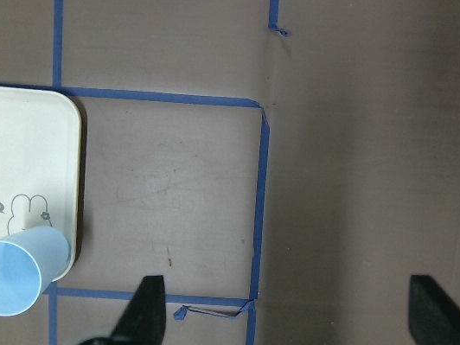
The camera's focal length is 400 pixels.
Along where the gripper points, the separation between its tips and the blue cup is 28.8 centimeters.
To grasp the blue cup, the jaws have to slide left.
